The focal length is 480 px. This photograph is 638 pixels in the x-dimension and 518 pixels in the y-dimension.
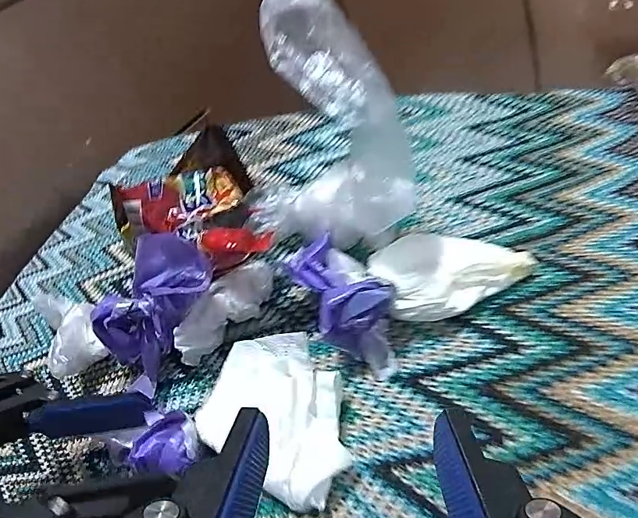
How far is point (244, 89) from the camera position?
849mm

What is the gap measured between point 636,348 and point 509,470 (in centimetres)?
12.7

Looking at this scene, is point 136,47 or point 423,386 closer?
point 423,386

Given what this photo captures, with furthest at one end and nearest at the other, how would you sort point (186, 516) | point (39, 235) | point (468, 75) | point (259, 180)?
1. point (468, 75)
2. point (39, 235)
3. point (259, 180)
4. point (186, 516)

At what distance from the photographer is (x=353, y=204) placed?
0.244 m

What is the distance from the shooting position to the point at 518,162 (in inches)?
11.55

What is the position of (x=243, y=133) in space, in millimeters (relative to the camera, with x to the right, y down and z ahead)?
(-75, -123, 458)

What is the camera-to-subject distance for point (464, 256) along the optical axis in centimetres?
22.4

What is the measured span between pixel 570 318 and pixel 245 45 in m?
0.811

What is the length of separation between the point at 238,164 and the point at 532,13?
977 mm

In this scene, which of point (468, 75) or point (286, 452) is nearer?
point (286, 452)

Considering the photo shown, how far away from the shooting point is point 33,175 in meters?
0.520

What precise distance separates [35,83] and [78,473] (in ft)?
1.622

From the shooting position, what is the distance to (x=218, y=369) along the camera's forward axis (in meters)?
0.246

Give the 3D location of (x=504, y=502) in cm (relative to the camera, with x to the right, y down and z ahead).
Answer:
(3.4, 4.5, 7.6)

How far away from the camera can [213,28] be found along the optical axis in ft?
2.492

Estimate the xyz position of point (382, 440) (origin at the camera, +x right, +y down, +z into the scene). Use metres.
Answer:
(0.025, 0.074, 0.185)

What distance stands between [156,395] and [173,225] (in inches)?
3.67

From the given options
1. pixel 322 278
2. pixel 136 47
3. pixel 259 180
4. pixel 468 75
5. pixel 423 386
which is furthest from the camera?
pixel 468 75

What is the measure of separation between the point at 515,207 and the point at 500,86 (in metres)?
1.006

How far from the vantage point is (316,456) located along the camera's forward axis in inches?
6.80

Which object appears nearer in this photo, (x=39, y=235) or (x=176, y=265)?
(x=176, y=265)

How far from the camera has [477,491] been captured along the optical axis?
80 millimetres
